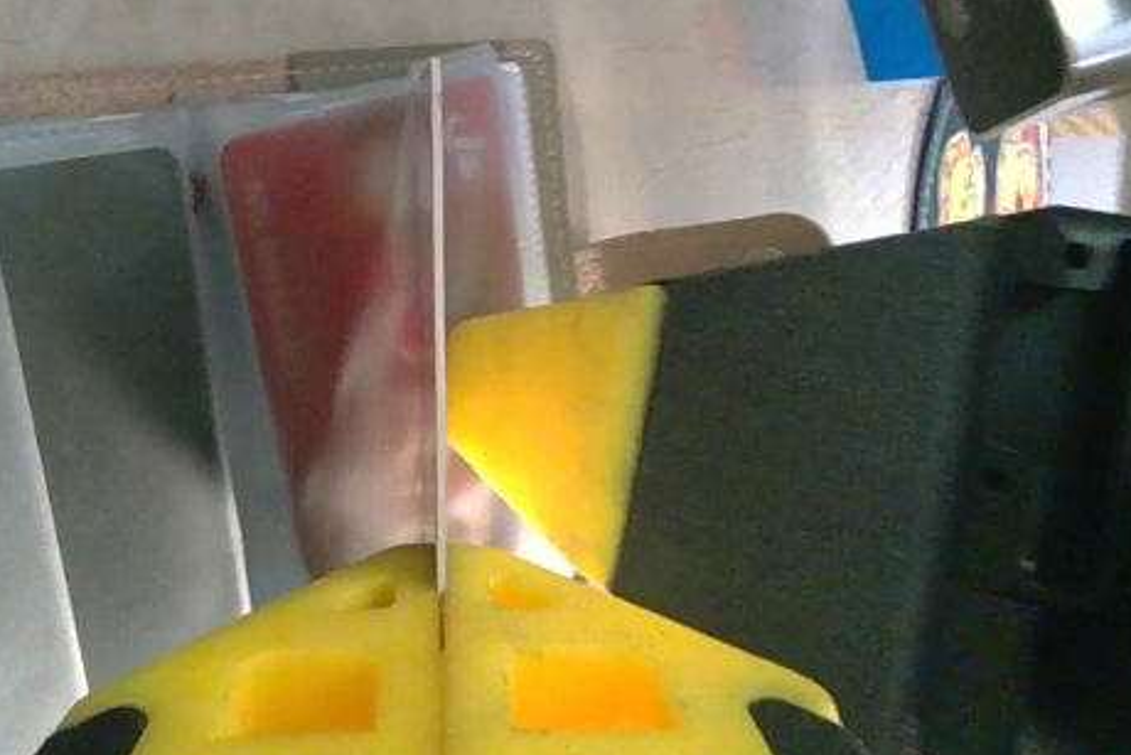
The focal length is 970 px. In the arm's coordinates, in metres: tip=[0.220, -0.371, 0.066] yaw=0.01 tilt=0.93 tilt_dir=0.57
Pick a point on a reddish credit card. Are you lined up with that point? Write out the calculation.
Reddish credit card: pixel (330, 190)
Spot straight below the gripper: (211, 525)
Error right in the picture ~ 0.021 m
Error up in the picture ~ 0.042 m
Picture right, in the arm's axes = (cos(yaw), sin(yaw)) = (cos(0.01), sin(0.01)) = (1.000, 0.010)
Picture up, in the arm's axes = (-sin(yaw), cos(yaw)) = (-0.010, 1.000)
Move = error right * picture right + error up * picture up = 0.021 * (1.000, 0.010) + 0.042 * (-0.010, 1.000) = (0.021, 0.042) m
New position = tip + move = (0.220, -0.371) + (0.021, 0.042) = (0.241, -0.329) m
Distance to move = sqrt(0.021**2 + 0.042**2) = 0.047 m
Lined up (within 0.02 m)? 0.047 >= 0.02, so no
